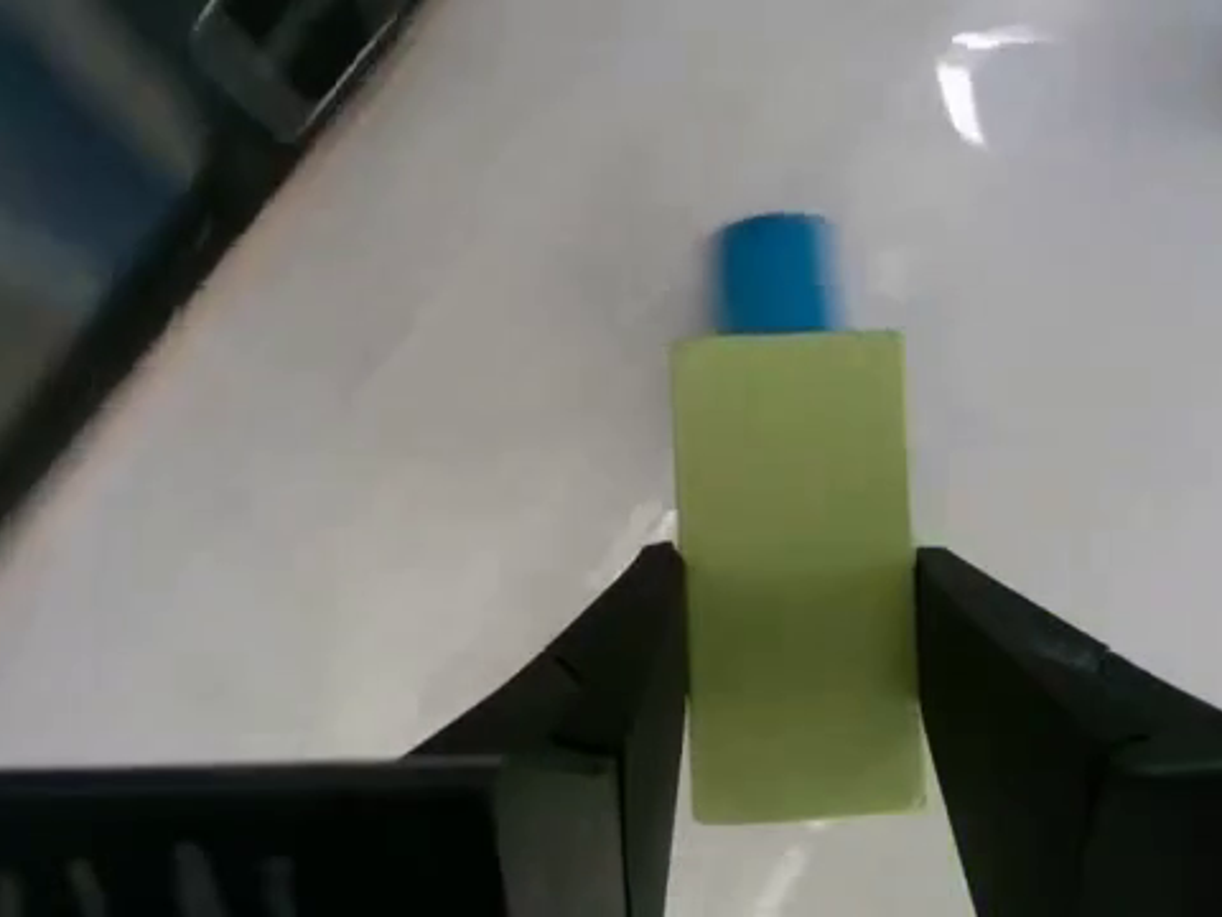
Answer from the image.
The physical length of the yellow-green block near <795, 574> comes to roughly 5.9 cm.
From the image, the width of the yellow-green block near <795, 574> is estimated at 2.7 cm.
